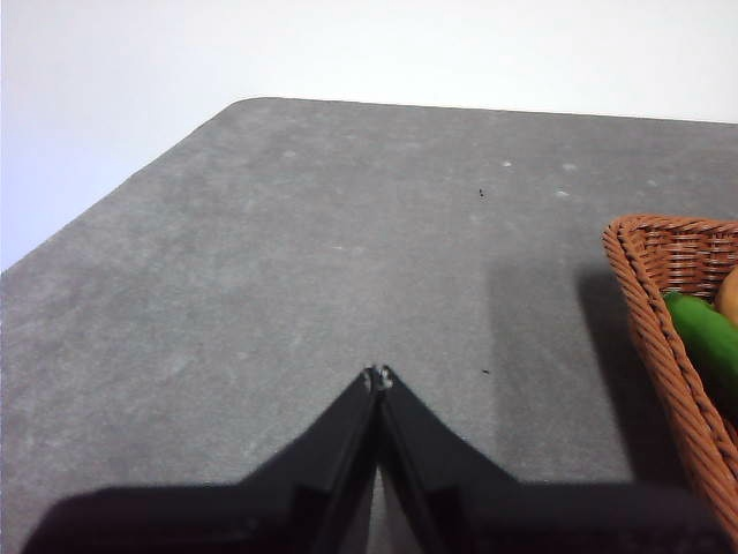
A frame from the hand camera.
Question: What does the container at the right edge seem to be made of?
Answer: It seems to be made of woven wicker.

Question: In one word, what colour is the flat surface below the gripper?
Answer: Grey

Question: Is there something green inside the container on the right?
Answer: Yes, there is something green inside it.

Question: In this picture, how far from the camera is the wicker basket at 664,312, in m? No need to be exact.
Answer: about 0.24 m

